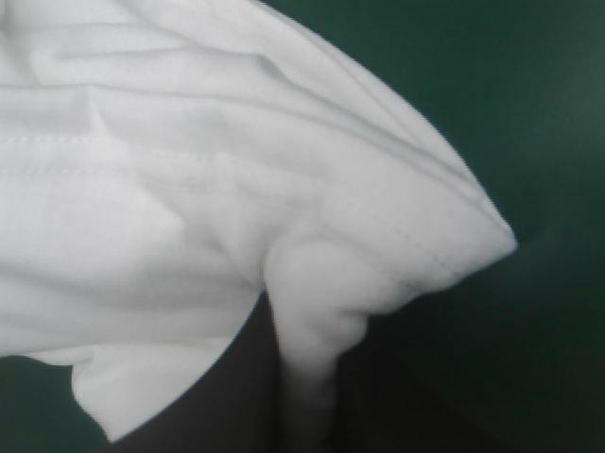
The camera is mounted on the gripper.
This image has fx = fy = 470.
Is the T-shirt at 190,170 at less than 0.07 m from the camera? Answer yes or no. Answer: no
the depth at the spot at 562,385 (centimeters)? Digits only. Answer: 9.3
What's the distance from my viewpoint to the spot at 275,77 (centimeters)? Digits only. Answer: 12.1
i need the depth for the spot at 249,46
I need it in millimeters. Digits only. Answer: 127
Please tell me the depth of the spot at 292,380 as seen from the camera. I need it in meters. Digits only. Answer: 0.098
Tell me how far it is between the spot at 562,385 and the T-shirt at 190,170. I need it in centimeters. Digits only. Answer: 10.1
